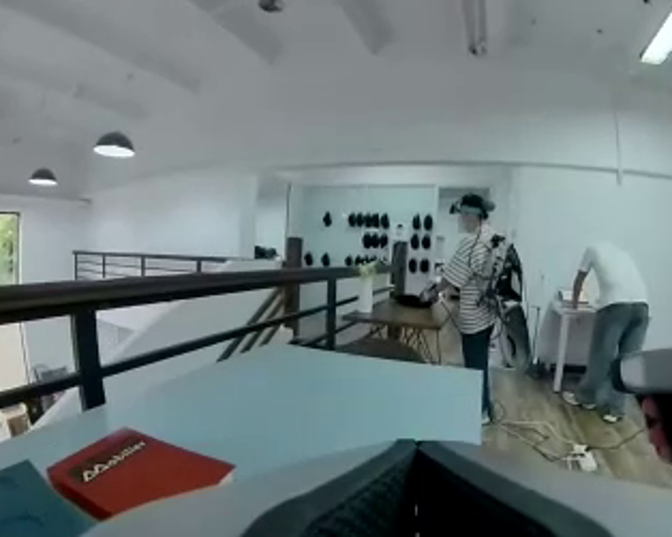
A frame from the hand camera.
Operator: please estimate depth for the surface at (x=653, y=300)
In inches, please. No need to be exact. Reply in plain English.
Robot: From the viewpoint of this photo, the surface at (x=653, y=300) is 89 inches away.
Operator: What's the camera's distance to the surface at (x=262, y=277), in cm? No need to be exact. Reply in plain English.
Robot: From the lens, the surface at (x=262, y=277) is about 137 centimeters away.
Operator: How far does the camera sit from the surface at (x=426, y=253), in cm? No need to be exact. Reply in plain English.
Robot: The surface at (x=426, y=253) is at a depth of 516 centimeters.
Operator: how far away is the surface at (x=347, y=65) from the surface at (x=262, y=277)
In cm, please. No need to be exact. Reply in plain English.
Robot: The real-world distance between the surface at (x=262, y=277) and the surface at (x=347, y=65) is approximately 360 centimeters.
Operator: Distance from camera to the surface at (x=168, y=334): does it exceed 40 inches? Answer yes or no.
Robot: Yes
